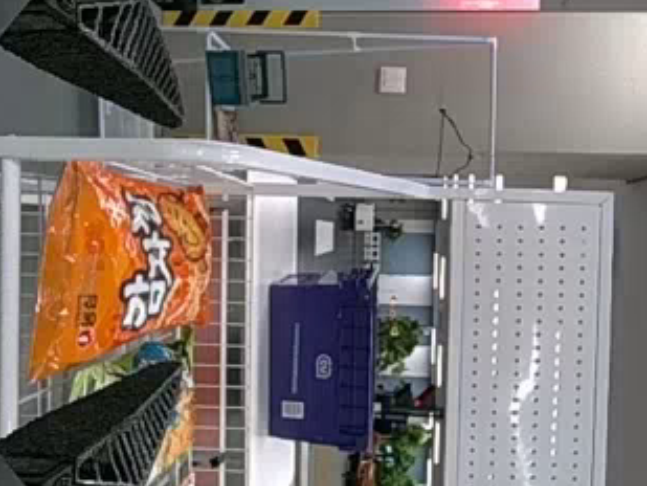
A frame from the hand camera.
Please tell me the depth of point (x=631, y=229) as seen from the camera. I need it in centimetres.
Depth: 269.5 cm.

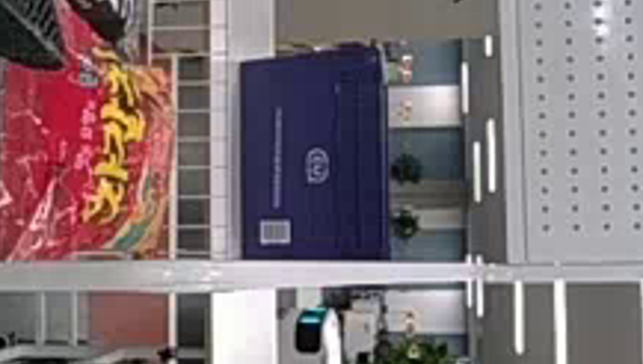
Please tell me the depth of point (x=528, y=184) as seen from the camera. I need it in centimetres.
Depth: 61.7 cm.

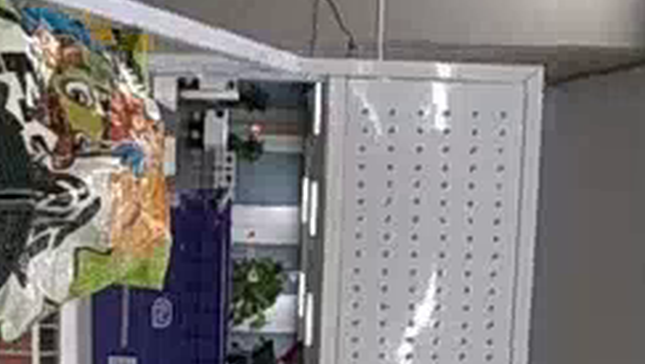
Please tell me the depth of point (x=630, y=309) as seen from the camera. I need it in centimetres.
Depth: 245.8 cm.

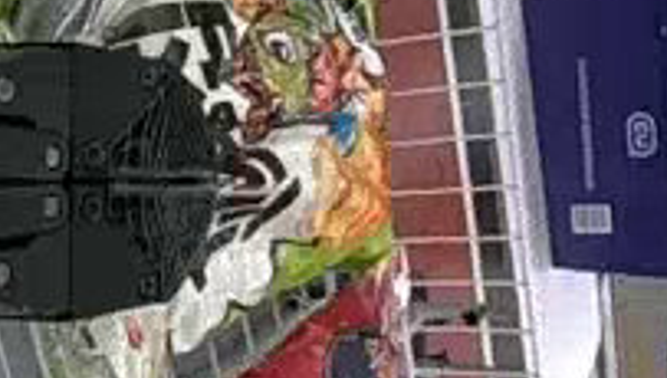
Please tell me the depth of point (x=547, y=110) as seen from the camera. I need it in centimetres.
Depth: 118.1 cm.

